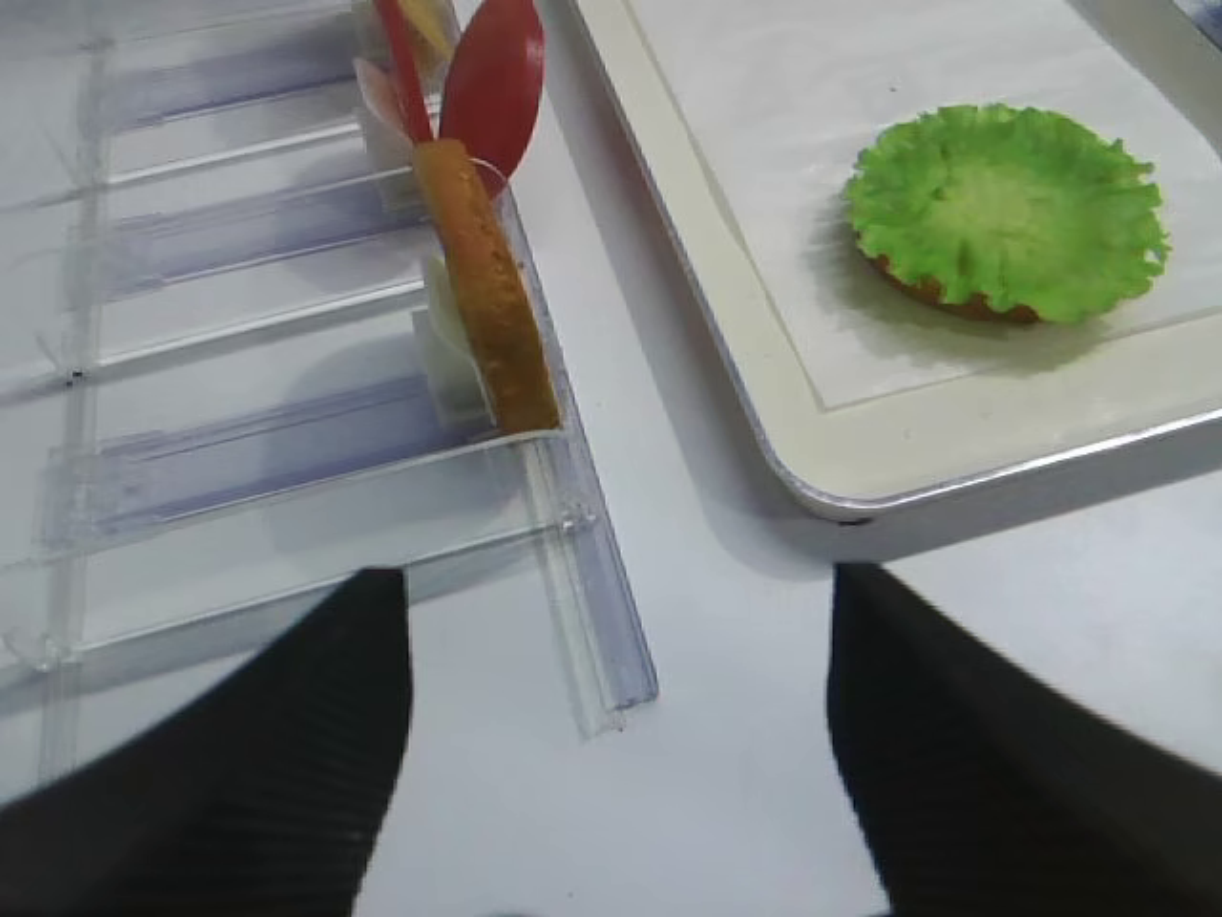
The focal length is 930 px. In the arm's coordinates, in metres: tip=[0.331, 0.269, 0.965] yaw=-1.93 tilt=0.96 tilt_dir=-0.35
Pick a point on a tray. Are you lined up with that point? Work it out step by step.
Tray: at (881, 411)
Going straight down, the gripper lands at: (627, 847)
Error right in the picture ≈ 0.092 m
Error up in the picture ≈ 0.139 m
Picture right, in the arm's axes = (cos(yaw), sin(yaw)) = (cos(-1.93), sin(-1.93)) = (-0.352, -0.936)
Picture up, in the arm's axes = (-sin(yaw), cos(yaw)) = (0.936, -0.352)
Move = error right × picture right + error up × picture up = 0.092 × (-0.352, -0.936) + 0.139 × (0.936, -0.352) = (0.098, -0.135) m
Goal = tip + move = (0.331, 0.269) + (0.098, -0.135) = (0.429, 0.134) m
Distance to move = √(0.098² + (-0.135)²) = 0.167 m
Lined up (within 0.02 m)? 0.167 ≥ 0.02, so no
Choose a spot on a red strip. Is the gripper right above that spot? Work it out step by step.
Red strip: at (409, 81)
Going straight down, the gripper lands at: (627, 847)
Error right in the picture ≈ -0.074 m
Error up in the picture ≈ 0.247 m
Picture right, in the arm's axes = (cos(yaw), sin(yaw)) = (cos(-1.93), sin(-1.93)) = (-0.352, -0.936)
Picture up, in the arm's axes = (-sin(yaw), cos(yaw)) = (0.936, -0.352)
Move = error right × picture right + error up × picture up = -0.074 × (-0.352, -0.936) + 0.247 × (0.936, -0.352) = (0.257, -0.018) m
Goal = tip + move = (0.331, 0.269) + (0.257, -0.018) = (0.588, 0.251) m
Distance to move = √(0.257² + (-0.018)²) = 0.258 m
Lined up (within 0.02 m)? 0.258 ≥ 0.02, so no
